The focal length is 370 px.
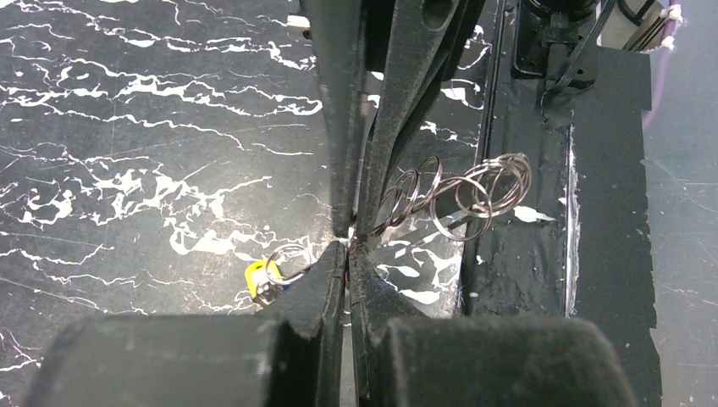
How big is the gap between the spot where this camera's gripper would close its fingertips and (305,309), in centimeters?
7.0

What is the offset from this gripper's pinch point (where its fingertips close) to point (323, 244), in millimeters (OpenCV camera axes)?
(-19, 10, 121)

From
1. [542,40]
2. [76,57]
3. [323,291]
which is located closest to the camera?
[323,291]

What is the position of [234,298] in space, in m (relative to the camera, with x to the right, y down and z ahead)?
(-0.083, 0.065, 0.258)

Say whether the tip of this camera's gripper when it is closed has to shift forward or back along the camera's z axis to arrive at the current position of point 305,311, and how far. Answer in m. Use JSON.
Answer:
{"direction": "back", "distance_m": 0.072}

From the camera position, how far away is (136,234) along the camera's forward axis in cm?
28.2

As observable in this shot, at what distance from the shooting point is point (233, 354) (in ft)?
0.10

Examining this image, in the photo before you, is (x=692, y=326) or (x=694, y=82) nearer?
(x=692, y=326)

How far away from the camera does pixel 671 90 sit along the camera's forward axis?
30.8 centimetres

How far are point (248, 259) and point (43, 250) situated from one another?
0.16 meters

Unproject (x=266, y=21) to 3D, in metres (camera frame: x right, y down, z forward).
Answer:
(-0.087, -0.187, 0.368)

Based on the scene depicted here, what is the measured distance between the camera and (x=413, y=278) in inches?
10.12

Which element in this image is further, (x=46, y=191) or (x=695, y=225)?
(x=46, y=191)

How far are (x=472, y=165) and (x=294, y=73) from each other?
0.18m

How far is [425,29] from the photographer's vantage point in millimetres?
101

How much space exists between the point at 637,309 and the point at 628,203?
0.08 m

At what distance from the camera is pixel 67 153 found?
316 millimetres

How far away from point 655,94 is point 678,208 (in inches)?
4.19

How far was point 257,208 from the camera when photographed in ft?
0.94

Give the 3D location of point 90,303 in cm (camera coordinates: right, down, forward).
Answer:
(-19.0, 6.9, 26.2)

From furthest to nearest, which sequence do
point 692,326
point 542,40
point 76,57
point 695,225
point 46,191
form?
1. point 76,57
2. point 542,40
3. point 46,191
4. point 695,225
5. point 692,326

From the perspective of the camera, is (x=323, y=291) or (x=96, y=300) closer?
(x=323, y=291)

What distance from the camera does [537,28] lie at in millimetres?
337

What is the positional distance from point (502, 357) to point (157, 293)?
28.1 cm

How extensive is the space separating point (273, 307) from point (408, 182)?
21.6 cm

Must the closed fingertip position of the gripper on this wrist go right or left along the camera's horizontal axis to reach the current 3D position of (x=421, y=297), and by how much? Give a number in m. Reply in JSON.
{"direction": "right", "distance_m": 0.050}

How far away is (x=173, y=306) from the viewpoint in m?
0.26
